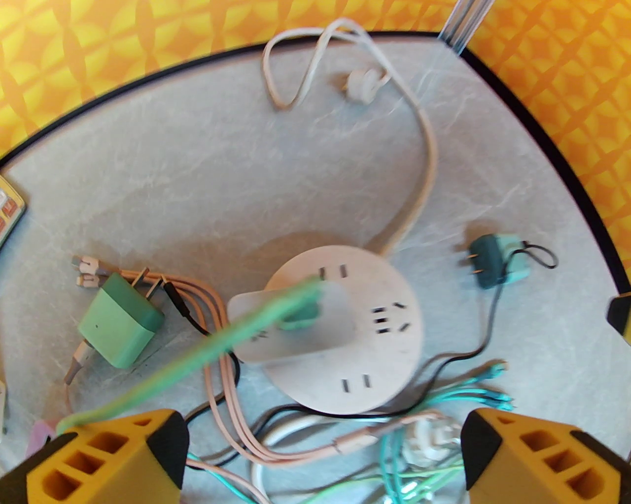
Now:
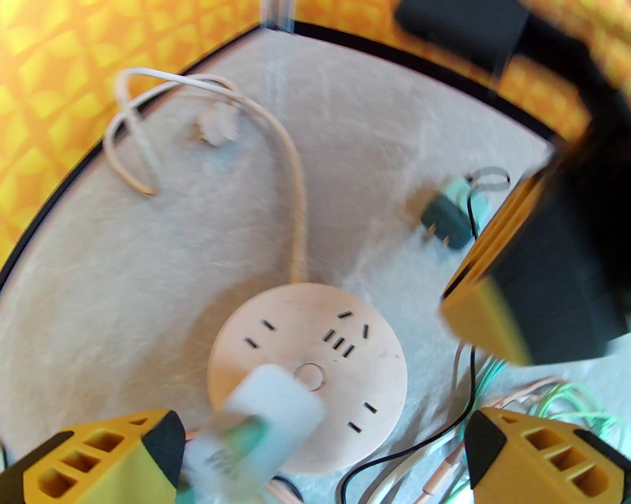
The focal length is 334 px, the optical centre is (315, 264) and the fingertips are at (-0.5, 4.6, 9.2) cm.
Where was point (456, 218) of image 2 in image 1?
[495, 261]
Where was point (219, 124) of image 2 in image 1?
[362, 86]
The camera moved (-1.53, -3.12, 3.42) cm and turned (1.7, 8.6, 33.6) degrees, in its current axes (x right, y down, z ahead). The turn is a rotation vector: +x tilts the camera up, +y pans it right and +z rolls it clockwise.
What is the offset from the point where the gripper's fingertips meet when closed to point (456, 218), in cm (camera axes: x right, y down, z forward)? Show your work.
In image 1: (495, 261)
Lens distortion: too large to triangulate
Depth ≈ 21.6 cm
Right of the camera ≈ 9.8 cm
Down from the camera ≈ -3.2 cm
Offset = (right, down, depth) - fingertips = (9.8, -3.2, 21.6) - (-0.5, 4.6, 9.2) = (10.3, -7.8, 12.4) cm
Would closing now pinch that exact spot? no
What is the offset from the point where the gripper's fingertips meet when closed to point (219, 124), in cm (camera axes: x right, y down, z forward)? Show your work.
In image 1: (362, 86)
Lens distortion: too large to triangulate
Depth ≈ 23.3 cm
Right of the camera ≈ -7.6 cm
Down from the camera ≈ -10.9 cm
Offset = (right, down, depth) - fingertips = (-7.6, -10.9, 23.3) - (-0.5, 4.6, 9.2) = (-7.1, -15.5, 14.1) cm
Would closing now pinch that exact spot? no
